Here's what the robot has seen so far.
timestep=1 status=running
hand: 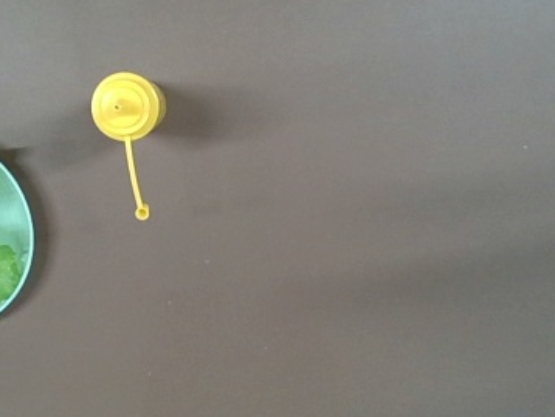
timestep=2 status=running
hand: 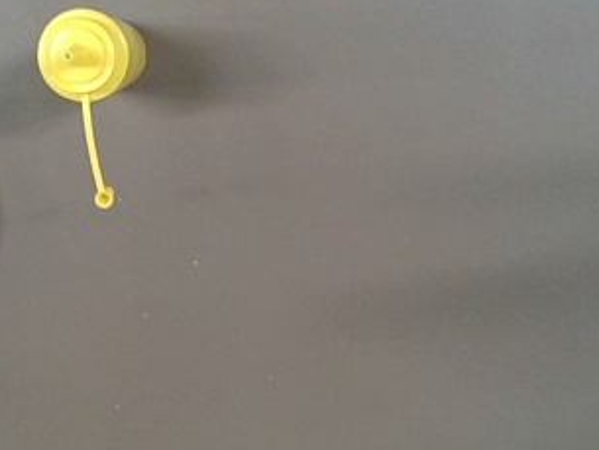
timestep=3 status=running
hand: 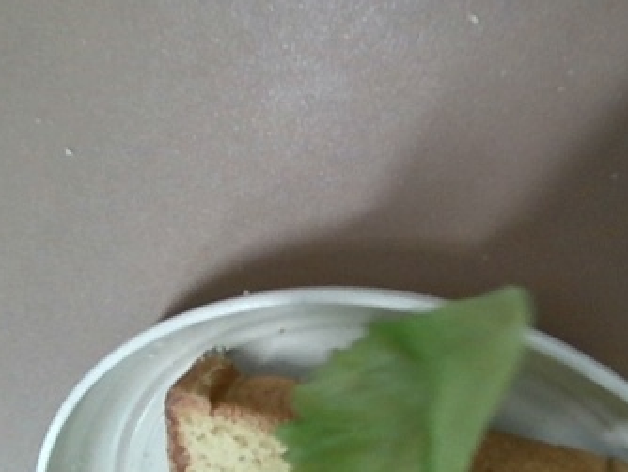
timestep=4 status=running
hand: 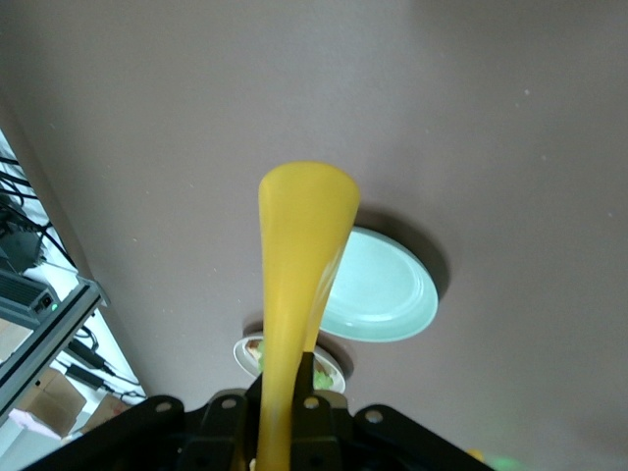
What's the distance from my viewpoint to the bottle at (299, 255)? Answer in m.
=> 0.131
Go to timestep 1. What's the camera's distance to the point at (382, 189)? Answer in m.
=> 0.595
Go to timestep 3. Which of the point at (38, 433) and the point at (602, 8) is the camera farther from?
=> point at (38, 433)
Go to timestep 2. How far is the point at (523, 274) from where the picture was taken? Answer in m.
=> 0.595
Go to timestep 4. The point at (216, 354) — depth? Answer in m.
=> 0.742
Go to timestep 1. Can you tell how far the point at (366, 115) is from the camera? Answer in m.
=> 0.579
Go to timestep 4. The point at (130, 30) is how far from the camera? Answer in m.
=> 0.319
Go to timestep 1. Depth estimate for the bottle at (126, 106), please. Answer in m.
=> 0.403
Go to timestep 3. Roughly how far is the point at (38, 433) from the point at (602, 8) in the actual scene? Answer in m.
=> 0.204
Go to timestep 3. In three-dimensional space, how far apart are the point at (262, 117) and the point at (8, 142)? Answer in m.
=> 0.070
